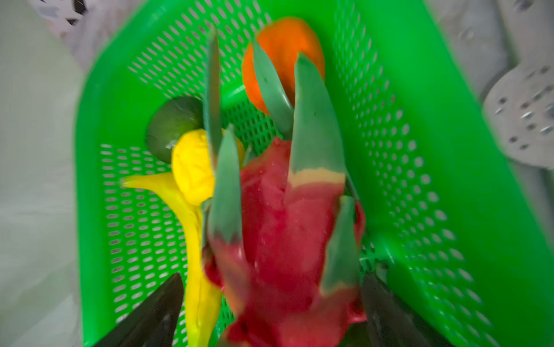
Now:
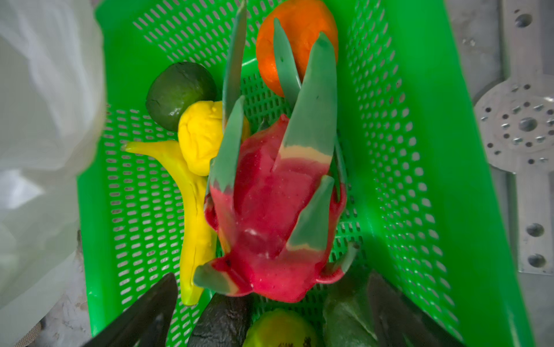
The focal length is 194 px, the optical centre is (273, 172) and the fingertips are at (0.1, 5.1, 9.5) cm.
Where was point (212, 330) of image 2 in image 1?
out of view
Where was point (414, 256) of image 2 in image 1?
[441, 282]
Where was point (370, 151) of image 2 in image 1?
[373, 162]
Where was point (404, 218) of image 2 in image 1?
[421, 235]
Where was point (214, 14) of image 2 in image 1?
[201, 48]
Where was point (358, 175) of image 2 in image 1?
[363, 189]
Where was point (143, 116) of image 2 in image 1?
[143, 152]
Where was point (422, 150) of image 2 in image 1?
[426, 154]
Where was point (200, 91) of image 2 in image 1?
[194, 122]
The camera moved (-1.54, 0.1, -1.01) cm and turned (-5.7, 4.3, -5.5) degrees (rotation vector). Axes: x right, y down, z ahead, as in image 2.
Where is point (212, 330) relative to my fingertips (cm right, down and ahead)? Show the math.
Match in image 1: out of view, so can't triangulate
Estimated depth ≈ 16.6 cm
Right of the camera ≈ -5.2 cm
Down from the camera ≈ 12.6 cm
Offset = (right, down, depth) − fingertips = (-5.2, 12.6, 16.6) − (0.1, 5.1, 9.5) = (-5.3, 7.5, 7.1) cm
Between the fingers? no
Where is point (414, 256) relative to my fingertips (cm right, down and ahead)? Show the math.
Match in image 1: (441, 282)
Lens distortion: small
With the camera's turn undone = (441, 282) rotated by (5.7, -4.3, 5.5) degrees = (401, 266)
Shift in x = 401 − 414 = -13 px
Pixels from centre = 401 − 273 = 128 px
Depth = (focal length × move right − pixels from centre × move ahead) / shift = (194 × (-1.54) − 128 × (-1.01)) / (-13) = (-298.76 − (-129.28)) / (-13) = -169.48 / (-13) = 13.0 cm
Right of the camera ≈ 9.5 cm
Down from the camera ≈ 5.3 cm
Offset = (right, down, depth) − fingertips = (9.5, 5.3, 13.0) − (0.1, 5.1, 9.5) = (9.4, 0.2, 3.5) cm
Between the fingers? no
